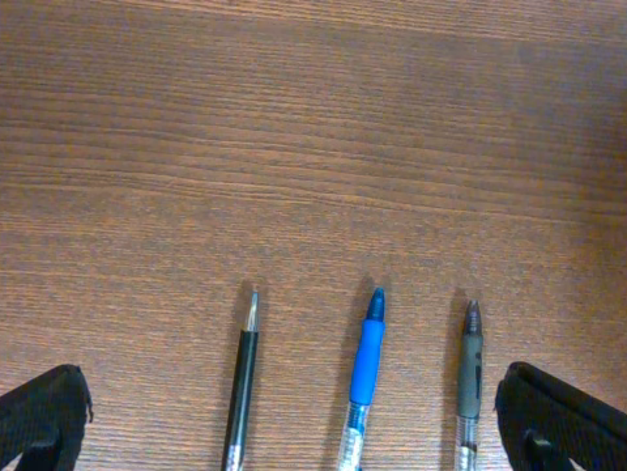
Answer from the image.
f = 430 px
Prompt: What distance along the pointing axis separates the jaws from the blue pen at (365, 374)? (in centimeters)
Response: Estimated 8.6 centimeters.

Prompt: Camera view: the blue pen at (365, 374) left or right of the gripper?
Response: Right.

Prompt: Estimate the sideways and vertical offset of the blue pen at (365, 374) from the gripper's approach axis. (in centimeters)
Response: The gripper should go 3.3 centimeters right and 8.0 centimeters down.

